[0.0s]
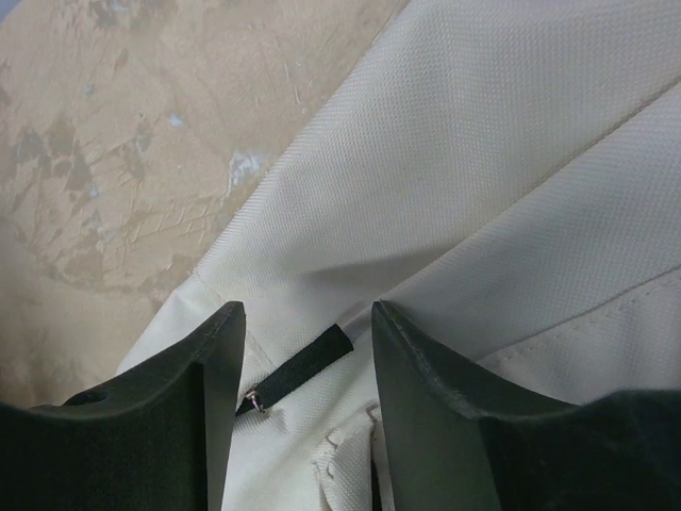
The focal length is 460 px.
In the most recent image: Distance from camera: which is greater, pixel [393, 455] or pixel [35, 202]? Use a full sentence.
Given pixel [393, 455] and pixel [35, 202], the farther one from the lens is pixel [35, 202].
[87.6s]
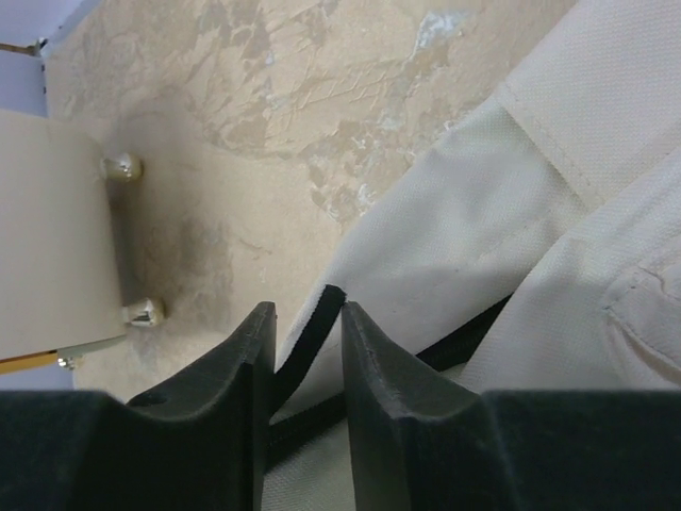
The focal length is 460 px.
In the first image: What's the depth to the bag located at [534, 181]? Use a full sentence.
The bag located at [534, 181] appears at a camera distance of 13.0 cm.
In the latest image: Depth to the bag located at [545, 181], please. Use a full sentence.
Measured from the camera, the bag located at [545, 181] is 13.9 cm away.
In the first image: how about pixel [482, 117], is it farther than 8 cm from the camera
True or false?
True.
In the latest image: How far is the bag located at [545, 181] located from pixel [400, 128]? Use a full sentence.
A straight line from the bag located at [545, 181] to pixel [400, 128] would be 8.7 cm long.
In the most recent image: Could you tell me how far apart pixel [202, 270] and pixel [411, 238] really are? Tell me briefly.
The estimated distance from pixel [411, 238] to pixel [202, 270] is 22.4 cm.
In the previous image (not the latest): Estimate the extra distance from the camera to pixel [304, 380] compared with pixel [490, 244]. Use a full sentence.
Measured from the camera, pixel [304, 380] sits behind pixel [490, 244] by 3.7 cm.
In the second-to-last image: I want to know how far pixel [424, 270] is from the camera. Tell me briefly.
From the lens, pixel [424, 270] is about 14.3 cm away.
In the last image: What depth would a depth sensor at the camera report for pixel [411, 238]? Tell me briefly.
The picture puts pixel [411, 238] at a depth of 15.5 cm.
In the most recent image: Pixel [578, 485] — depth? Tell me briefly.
The camera sees pixel [578, 485] at a depth of 3.1 cm.
